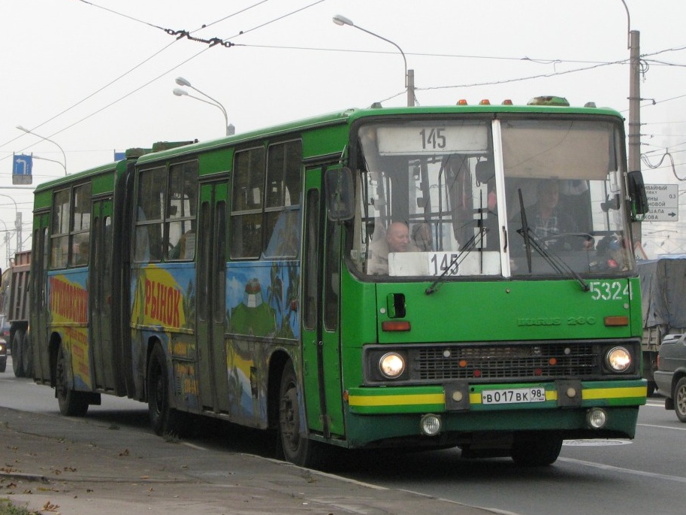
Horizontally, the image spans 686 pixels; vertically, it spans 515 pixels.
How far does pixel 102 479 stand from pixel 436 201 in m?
3.32

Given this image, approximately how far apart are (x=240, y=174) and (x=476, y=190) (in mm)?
3336

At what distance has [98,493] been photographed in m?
10.3

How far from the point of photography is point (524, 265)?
11435mm

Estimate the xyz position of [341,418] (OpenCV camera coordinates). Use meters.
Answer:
(-0.01, 1.25, 11.49)

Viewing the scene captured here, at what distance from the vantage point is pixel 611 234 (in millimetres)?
11692

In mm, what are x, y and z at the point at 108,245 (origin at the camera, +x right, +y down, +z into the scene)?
(-2893, -148, 18273)

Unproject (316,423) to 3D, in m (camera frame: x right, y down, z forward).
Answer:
(-0.21, 1.35, 12.08)

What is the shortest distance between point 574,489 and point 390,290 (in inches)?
83.8

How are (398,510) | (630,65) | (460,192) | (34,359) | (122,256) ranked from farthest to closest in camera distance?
(630,65) → (34,359) → (122,256) → (460,192) → (398,510)

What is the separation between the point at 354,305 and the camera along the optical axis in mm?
11215

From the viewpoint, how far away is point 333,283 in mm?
11643

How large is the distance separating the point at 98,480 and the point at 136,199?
6.74m

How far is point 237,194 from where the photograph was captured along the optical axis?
558 inches

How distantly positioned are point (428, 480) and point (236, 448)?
3848mm

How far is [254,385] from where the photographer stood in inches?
533

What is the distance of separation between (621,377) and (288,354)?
286cm

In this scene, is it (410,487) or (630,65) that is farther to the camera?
(630,65)

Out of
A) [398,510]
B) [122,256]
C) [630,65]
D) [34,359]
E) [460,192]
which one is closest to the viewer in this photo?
[398,510]

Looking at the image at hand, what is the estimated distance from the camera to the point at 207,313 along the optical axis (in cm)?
1487

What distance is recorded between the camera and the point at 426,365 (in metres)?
11.2

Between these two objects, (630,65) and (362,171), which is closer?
(362,171)
